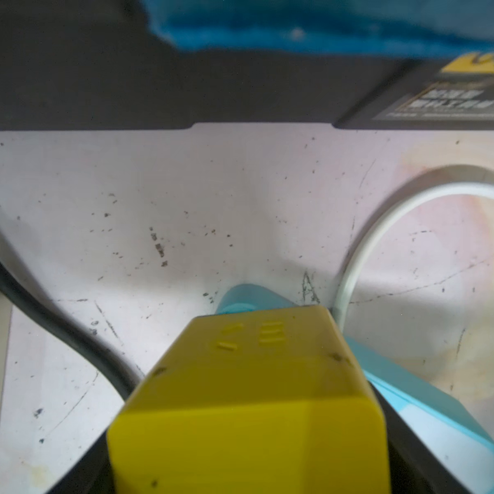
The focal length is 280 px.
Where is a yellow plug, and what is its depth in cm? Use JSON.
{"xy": [252, 385], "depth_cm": 6.2}
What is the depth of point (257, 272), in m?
0.148
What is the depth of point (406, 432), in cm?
6.8
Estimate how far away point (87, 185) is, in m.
0.135
